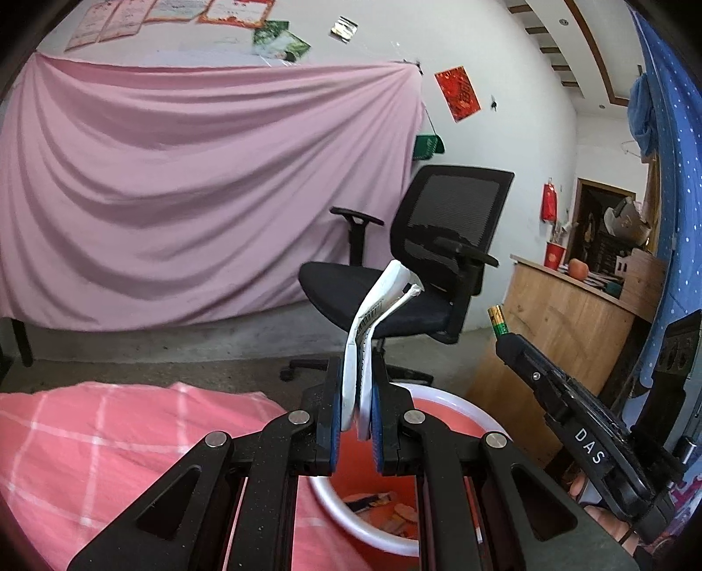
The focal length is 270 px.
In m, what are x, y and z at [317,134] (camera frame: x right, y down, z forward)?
(-0.130, -0.608, 0.877)

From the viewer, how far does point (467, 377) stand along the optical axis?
4.441 ft

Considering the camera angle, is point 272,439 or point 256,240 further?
point 256,240

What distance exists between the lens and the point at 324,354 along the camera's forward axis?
1.311m

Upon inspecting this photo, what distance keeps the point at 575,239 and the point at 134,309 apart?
433.1cm

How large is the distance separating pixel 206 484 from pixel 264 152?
979mm

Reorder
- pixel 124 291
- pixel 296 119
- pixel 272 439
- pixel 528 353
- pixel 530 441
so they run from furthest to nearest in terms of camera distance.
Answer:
pixel 296 119, pixel 124 291, pixel 530 441, pixel 528 353, pixel 272 439

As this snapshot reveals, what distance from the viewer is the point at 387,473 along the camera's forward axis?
65mm

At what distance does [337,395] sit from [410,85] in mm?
1374

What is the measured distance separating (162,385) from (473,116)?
2.129m

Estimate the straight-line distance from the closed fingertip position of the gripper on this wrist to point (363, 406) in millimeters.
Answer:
40

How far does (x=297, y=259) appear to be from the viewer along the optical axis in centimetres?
100.5

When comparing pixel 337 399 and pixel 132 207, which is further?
pixel 132 207

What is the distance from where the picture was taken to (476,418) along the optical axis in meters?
0.348

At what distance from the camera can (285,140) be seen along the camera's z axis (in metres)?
0.831

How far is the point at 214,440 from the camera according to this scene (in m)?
0.063

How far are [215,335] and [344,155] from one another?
35.33 inches

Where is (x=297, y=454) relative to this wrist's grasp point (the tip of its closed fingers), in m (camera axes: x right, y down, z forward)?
(-0.015, 0.010, -0.065)

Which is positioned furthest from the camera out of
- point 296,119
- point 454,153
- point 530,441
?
point 454,153

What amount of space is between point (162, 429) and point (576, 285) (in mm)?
827

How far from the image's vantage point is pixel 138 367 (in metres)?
0.837

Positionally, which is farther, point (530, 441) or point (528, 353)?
point (530, 441)

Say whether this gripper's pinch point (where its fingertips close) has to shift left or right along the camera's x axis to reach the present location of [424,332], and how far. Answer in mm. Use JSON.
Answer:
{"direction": "right", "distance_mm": 181}

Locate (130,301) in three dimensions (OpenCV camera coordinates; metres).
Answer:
(-0.782, 0.019, 0.709)

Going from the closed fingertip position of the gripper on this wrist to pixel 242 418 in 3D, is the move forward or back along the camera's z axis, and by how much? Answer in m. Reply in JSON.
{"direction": "forward", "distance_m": 0.135}

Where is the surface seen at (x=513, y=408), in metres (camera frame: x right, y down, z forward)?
(0.475, 0.330, 0.643)

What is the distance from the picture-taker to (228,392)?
93.4cm
